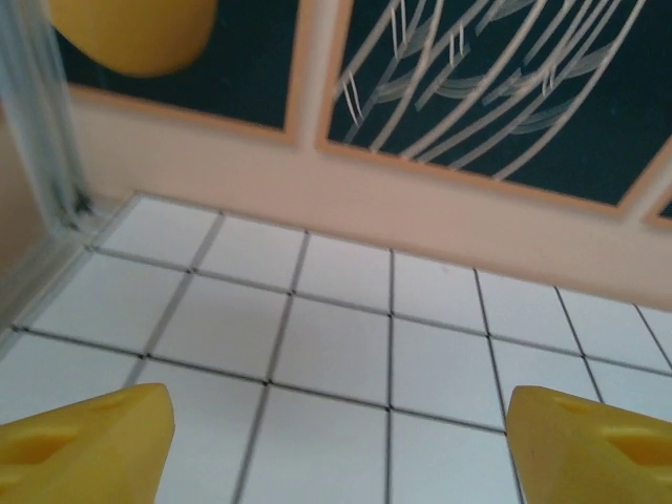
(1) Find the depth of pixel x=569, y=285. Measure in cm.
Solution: 49.7
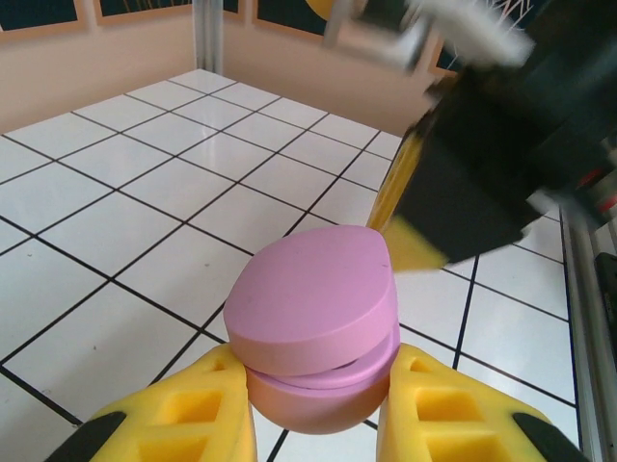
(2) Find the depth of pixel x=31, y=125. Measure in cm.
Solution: 51.6
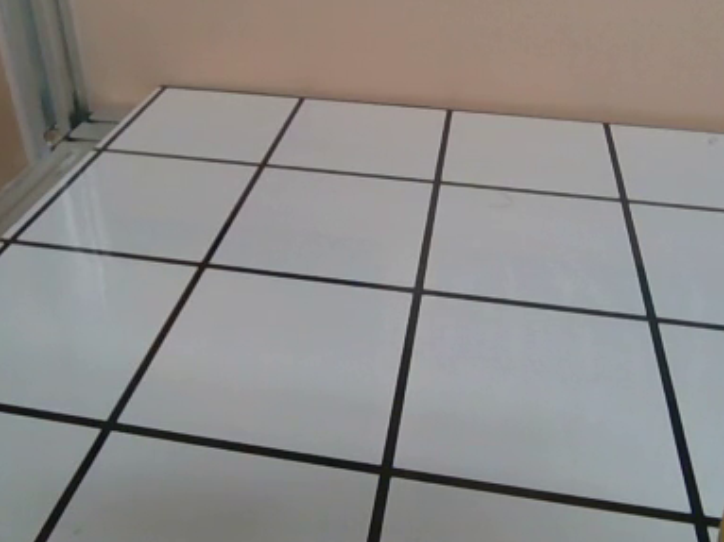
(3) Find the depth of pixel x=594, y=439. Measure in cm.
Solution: 26.7
